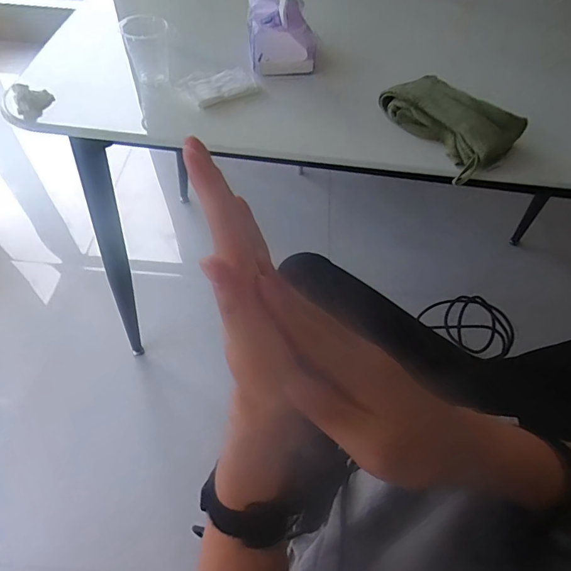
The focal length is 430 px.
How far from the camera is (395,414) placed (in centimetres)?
24.6

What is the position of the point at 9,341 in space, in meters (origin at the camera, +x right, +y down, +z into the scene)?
(-1.488, 0.304, 2.295)

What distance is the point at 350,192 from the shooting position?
1.59 m

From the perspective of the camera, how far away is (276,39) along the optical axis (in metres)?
0.66

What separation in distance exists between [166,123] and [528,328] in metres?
1.34

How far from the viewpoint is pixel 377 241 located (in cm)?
171.4

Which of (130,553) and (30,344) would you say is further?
(30,344)

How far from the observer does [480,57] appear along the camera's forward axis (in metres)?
0.96

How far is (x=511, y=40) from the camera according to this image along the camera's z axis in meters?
0.83

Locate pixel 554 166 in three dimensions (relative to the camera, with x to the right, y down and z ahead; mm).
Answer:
(497, -220, 784)

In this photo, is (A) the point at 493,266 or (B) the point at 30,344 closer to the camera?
(A) the point at 493,266

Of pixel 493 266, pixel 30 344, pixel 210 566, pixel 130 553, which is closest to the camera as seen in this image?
pixel 210 566

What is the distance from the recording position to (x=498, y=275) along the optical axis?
1.45 m

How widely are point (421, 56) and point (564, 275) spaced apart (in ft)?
2.40

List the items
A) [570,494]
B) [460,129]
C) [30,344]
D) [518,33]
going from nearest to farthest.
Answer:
[570,494]
[460,129]
[518,33]
[30,344]

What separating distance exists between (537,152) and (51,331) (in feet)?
8.19

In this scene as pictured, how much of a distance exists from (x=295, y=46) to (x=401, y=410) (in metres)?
0.62

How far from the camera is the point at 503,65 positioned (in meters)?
0.89

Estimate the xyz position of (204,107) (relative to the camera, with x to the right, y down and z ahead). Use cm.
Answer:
(-12.2, -26.7, 63.6)

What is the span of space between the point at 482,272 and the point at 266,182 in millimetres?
899

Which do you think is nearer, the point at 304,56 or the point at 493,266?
the point at 304,56

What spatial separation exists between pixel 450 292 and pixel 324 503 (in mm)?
1469

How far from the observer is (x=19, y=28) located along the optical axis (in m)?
1.99
